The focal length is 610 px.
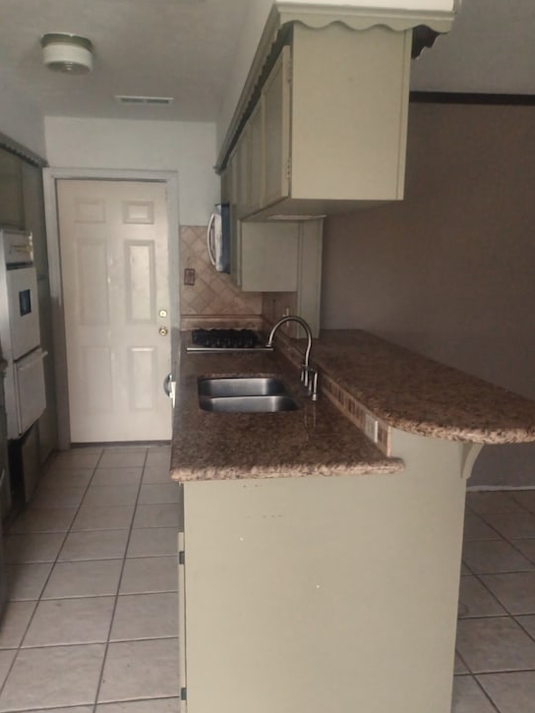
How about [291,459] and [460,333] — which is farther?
[460,333]

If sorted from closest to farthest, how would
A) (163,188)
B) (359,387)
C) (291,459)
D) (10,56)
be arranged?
(291,459) → (359,387) → (10,56) → (163,188)

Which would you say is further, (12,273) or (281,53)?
(12,273)

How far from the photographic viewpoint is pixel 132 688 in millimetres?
2118

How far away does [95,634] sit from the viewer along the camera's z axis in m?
2.42

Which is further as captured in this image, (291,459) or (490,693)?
(490,693)

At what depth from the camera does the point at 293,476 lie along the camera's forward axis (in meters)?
1.73

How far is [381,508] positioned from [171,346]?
3.11m

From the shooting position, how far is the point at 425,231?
365 cm

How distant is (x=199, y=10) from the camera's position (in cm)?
254

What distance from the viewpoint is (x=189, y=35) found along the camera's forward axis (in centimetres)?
282

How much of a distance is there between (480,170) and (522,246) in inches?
20.6

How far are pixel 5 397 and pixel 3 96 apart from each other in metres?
1.68

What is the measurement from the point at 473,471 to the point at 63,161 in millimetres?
3536

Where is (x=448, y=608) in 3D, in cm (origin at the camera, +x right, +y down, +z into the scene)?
(57, 79, 189)

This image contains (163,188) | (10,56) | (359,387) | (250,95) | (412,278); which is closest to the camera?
(359,387)

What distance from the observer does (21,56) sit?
309 cm

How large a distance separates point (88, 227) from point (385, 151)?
3143mm

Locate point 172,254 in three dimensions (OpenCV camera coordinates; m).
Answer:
(-0.71, -0.77, 4.60)

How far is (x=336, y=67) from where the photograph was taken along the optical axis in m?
1.85

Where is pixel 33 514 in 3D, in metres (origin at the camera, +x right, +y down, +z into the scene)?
(-1.36, 0.92, 3.49)

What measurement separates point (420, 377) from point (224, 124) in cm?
231

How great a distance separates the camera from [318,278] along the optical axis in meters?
3.32
